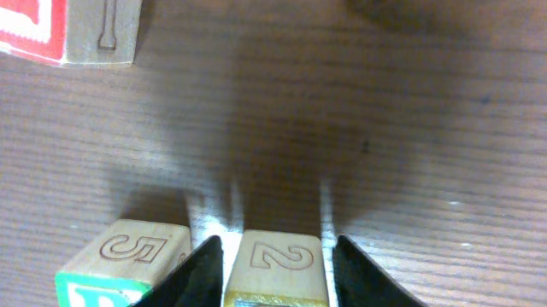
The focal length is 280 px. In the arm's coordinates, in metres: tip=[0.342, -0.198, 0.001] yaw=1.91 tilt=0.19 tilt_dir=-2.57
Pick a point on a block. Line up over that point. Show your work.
Block: pixel (278, 271)
Where the gripper would land: (272, 252)
Error right in the picture ≈ 0.002 m
Error up in the picture ≈ 0.000 m
Picture right, in the arm's axes = (cos(yaw), sin(yaw)) = (cos(1.91), sin(1.91)) = (-0.333, 0.943)
Picture up, in the arm's axes = (-sin(yaw), cos(yaw)) = (-0.943, -0.333)
Move = error right × picture right + error up × picture up = 0.002 × (-0.333, 0.943) + 0.000 × (-0.943, -0.333) = (-0.001, 0.002) m
Target = tip + move = (0.342, -0.198) + (-0.001, 0.002) = (0.341, -0.196) m
Distance to move = √((-0.001)² + 0.002²) = 0.002 m
Lined up before the move (within 0.02 m)? 0.002 < 0.02, so yes
